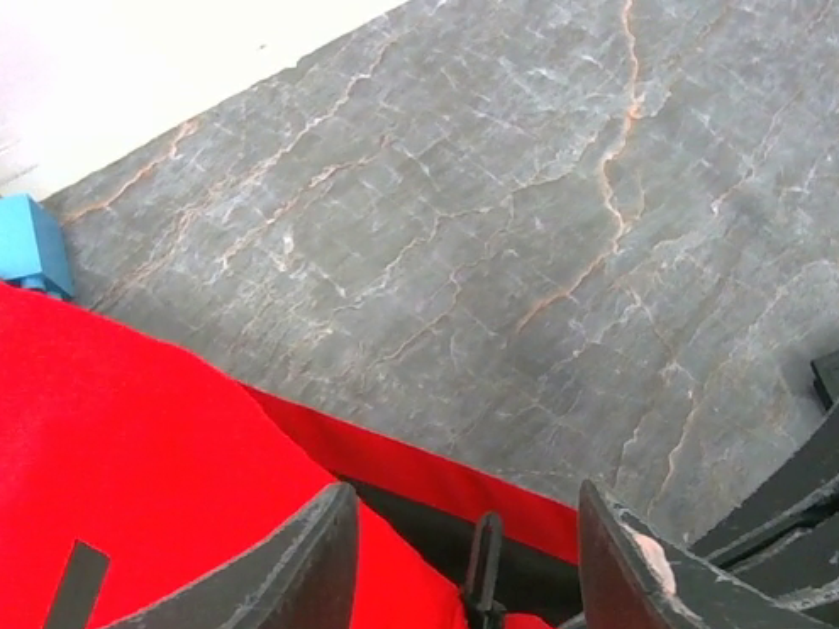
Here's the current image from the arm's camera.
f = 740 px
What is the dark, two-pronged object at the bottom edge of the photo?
A robotic gripper
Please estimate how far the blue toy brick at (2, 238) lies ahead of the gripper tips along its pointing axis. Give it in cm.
17.5 centimetres
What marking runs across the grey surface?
Irregular pale and rust-coloured veins
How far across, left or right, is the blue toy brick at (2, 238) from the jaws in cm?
left 20.0 centimetres
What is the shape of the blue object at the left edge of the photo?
The visible part of the blue object is box-like, with flat faces and straight edges.
